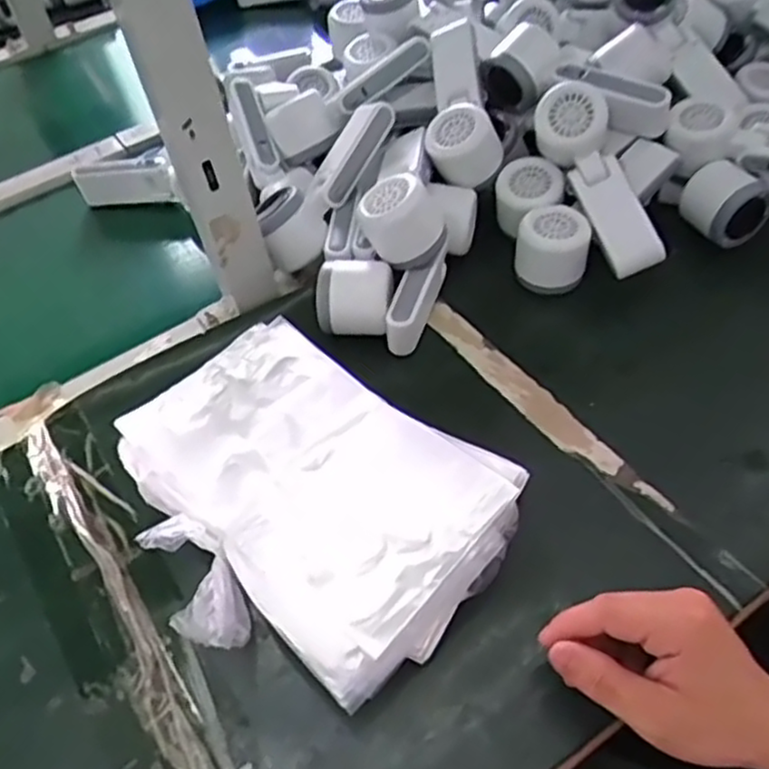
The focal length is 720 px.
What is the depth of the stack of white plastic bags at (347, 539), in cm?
46.7
